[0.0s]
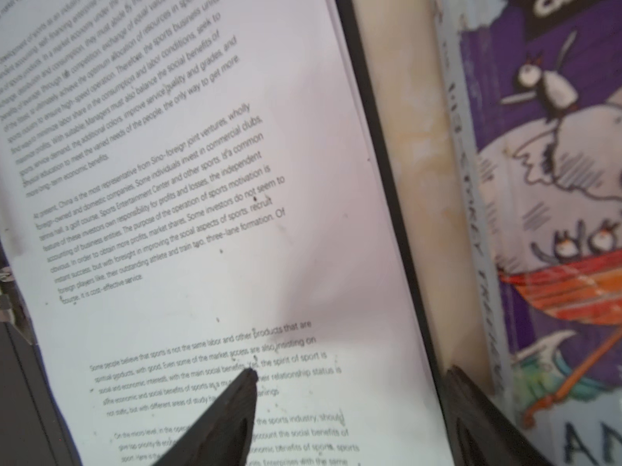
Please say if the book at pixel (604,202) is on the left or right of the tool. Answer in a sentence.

The book at pixel (604,202) is positioned to the gripper's right.

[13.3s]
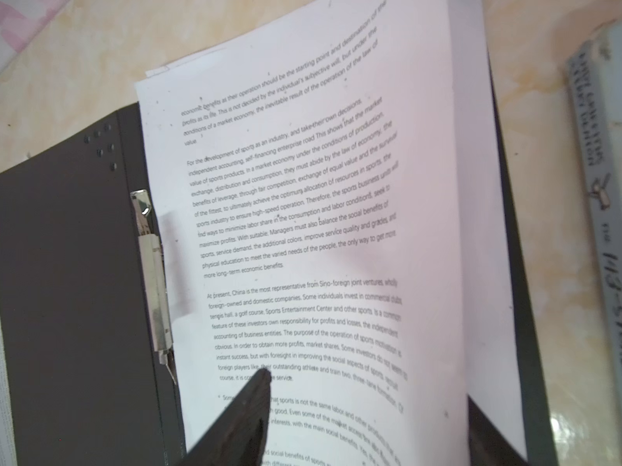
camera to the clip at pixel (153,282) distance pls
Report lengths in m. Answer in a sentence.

From the viewpoint of this photo, the clip at pixel (153,282) is 0.163 metres away.

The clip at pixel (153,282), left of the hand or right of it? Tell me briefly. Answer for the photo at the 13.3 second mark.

The clip at pixel (153,282) lies to the gripper's left.

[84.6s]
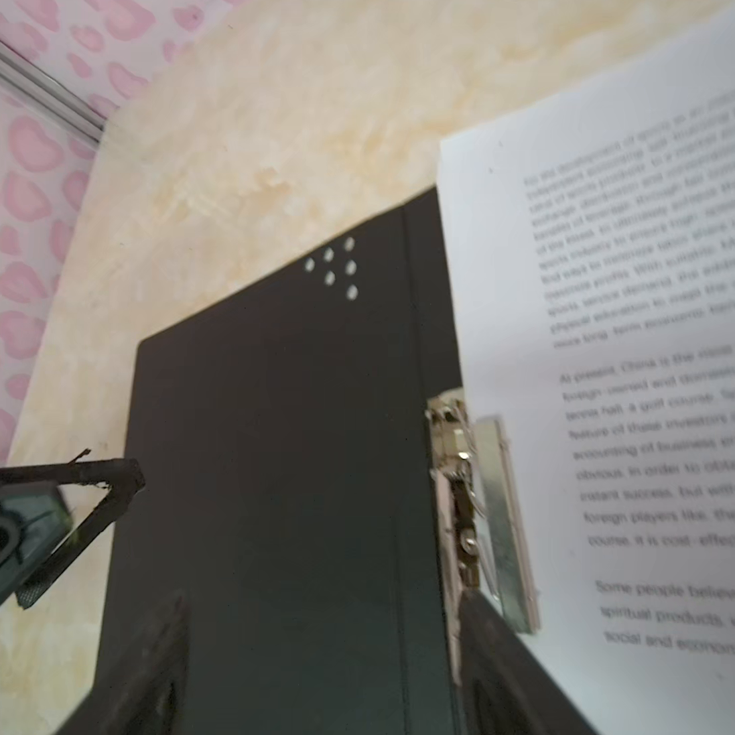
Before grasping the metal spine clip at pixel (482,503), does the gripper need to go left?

no

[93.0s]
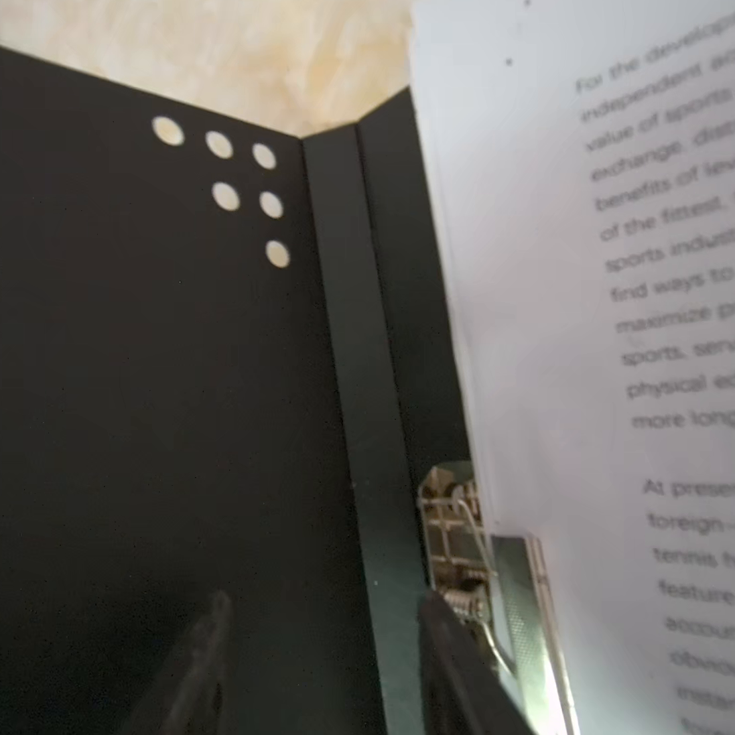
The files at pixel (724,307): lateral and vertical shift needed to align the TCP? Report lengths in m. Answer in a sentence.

For a straight-on approach to the files at pixel (724,307), shift the end effector 0.081 metres right and 0.057 metres up.

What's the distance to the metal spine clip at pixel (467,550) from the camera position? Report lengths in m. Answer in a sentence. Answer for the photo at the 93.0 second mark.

The depth of the metal spine clip at pixel (467,550) is 0.122 metres.

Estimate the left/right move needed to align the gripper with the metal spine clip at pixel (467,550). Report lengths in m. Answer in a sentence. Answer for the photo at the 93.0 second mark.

Taken left-right from the claw, the metal spine clip at pixel (467,550) is located 0.041 metres right.

